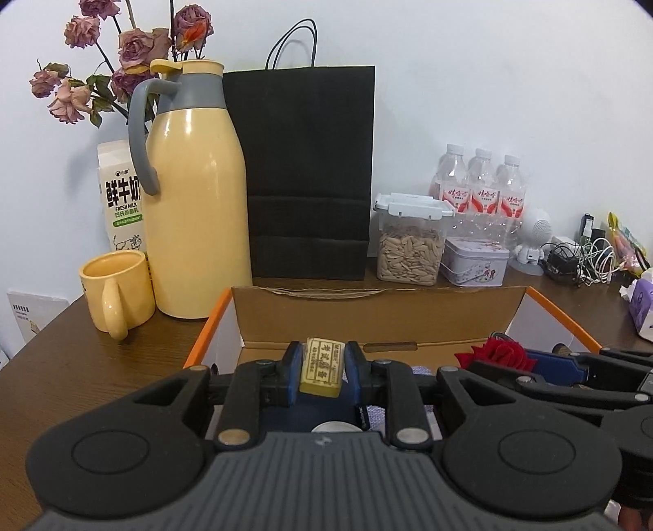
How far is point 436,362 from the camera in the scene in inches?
11.34

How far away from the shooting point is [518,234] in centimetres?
52.4

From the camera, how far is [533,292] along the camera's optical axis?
28.0cm

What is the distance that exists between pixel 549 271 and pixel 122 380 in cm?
73.7

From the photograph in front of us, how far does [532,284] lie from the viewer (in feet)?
1.570

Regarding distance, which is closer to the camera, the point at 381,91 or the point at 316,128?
the point at 316,128

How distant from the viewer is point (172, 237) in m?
0.312

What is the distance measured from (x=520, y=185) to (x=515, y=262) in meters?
0.163

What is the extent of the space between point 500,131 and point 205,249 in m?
0.565

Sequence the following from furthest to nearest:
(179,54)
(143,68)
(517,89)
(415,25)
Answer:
(517,89) > (415,25) > (179,54) > (143,68)

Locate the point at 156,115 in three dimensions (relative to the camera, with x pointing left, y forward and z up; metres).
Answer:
(0.196, 0.282, 0.184)

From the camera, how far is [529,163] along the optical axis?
50.1 centimetres

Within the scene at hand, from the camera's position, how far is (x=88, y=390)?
215mm

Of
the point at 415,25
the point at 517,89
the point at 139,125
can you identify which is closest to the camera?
the point at 139,125

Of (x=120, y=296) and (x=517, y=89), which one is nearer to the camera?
(x=120, y=296)

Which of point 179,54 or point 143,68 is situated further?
point 179,54

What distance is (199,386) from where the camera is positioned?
82mm

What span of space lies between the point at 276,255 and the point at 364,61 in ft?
1.241

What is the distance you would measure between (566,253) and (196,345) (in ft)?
2.221

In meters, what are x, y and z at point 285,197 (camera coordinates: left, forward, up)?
(0.059, 0.441, 0.112)

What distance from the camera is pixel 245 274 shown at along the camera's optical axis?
389 mm

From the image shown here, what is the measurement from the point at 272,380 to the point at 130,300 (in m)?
0.299

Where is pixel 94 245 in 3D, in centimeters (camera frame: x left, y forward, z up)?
(56.1, 58.5, 6.8)
